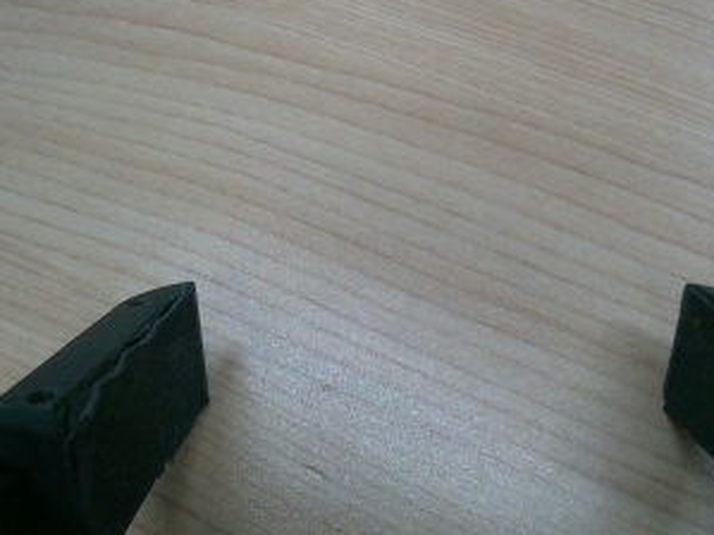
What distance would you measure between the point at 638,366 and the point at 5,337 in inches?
4.92

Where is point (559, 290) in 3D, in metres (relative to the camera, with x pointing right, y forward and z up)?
(0.042, 0.105, -0.005)

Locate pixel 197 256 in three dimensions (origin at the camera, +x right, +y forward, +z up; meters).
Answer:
(-0.034, 0.114, 0.002)

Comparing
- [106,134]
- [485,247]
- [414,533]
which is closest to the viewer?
[414,533]

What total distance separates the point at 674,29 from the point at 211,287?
142 millimetres

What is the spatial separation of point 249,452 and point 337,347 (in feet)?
0.08

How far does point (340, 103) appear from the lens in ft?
0.43

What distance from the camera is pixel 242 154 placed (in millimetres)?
126

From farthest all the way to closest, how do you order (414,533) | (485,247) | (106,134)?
1. (106,134)
2. (485,247)
3. (414,533)

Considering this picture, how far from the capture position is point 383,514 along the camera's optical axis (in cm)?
8.8

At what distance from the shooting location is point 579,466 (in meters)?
0.09

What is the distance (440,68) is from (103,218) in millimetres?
91

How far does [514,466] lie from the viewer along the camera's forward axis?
90 mm

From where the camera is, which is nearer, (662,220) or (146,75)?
(662,220)

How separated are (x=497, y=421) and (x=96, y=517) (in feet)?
0.21

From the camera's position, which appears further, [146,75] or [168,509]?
[146,75]

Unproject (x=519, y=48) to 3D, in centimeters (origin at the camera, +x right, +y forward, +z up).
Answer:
(4.4, 13.9, 6.0)

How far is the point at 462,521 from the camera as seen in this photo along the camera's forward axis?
0.09 m

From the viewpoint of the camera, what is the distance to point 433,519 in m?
0.09

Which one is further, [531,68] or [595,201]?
[531,68]

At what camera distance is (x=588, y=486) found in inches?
3.46

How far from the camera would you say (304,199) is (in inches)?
4.70

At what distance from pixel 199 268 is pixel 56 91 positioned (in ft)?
0.23
